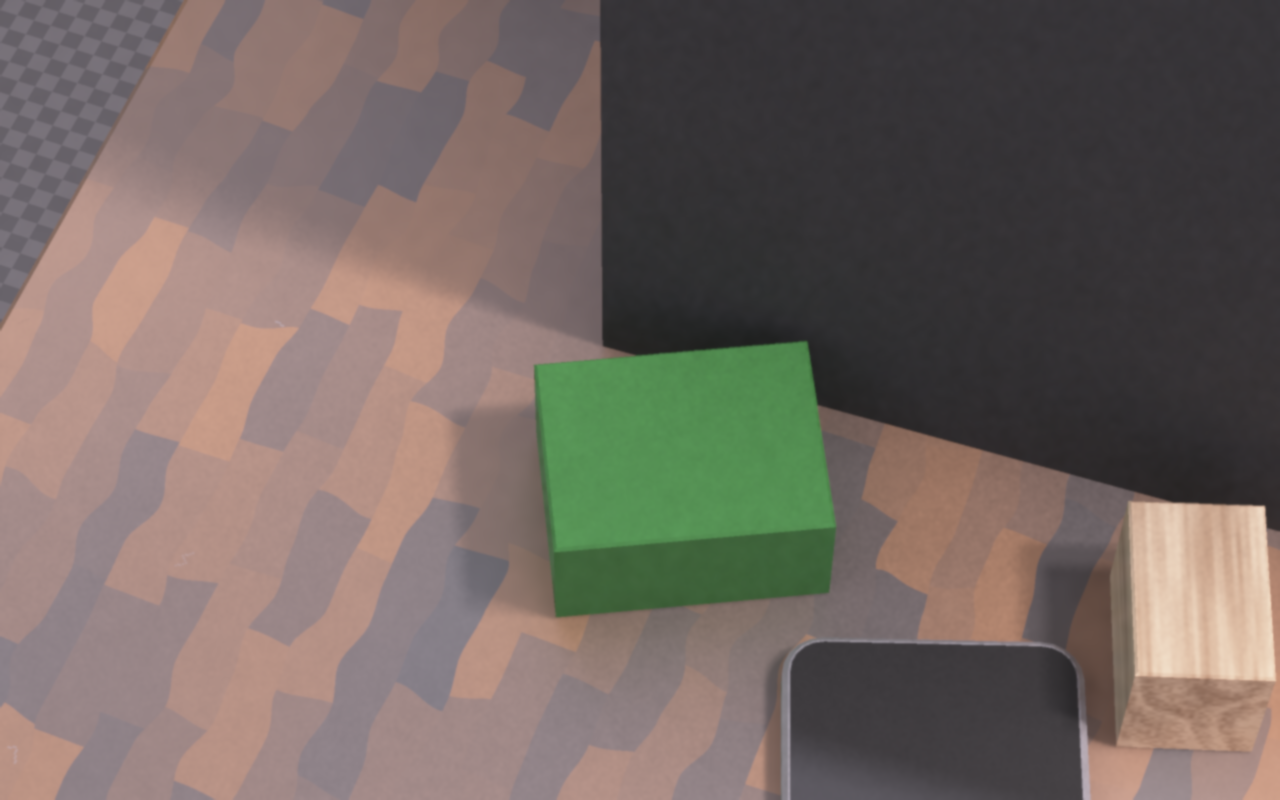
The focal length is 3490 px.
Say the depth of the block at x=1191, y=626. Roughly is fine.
Approx. 844 mm.
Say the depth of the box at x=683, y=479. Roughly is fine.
Approx. 870 mm.
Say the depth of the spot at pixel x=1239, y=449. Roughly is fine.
Approx. 879 mm.
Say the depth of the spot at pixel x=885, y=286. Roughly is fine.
Approx. 869 mm.
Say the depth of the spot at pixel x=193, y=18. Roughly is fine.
Approx. 992 mm.
